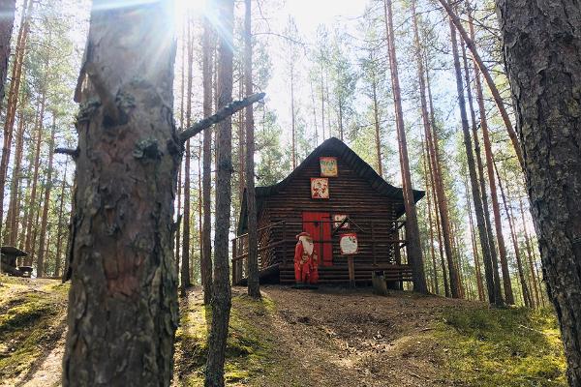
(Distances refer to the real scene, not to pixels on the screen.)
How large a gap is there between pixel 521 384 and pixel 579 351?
4.06 meters

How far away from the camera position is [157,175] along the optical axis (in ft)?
5.82

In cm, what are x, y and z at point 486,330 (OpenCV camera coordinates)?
(393, 275, 813)

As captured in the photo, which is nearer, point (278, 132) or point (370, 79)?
point (370, 79)

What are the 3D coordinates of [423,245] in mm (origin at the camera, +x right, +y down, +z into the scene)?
(12022, 4678, 36625)

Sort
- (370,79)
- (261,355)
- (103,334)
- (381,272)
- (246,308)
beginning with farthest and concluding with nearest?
1. (370,79)
2. (381,272)
3. (246,308)
4. (261,355)
5. (103,334)

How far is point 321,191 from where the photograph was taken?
17219 millimetres

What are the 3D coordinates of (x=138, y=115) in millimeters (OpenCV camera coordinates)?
(-667, -343, 1784)

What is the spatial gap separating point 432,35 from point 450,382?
12.1 metres

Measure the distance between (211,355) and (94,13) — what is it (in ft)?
16.2

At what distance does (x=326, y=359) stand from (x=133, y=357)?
634 centimetres

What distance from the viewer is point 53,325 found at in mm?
8266

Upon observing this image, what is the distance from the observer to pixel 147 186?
5.67 ft

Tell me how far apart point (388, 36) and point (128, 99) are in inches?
570

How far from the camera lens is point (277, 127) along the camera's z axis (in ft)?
95.9

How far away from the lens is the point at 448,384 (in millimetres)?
5840

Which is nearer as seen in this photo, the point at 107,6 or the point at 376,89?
the point at 107,6

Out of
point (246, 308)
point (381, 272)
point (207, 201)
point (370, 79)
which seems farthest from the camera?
point (370, 79)

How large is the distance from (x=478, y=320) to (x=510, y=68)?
24.2ft

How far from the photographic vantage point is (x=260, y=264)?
66.2 ft

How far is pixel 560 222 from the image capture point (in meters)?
2.29

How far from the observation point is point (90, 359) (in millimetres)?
1501
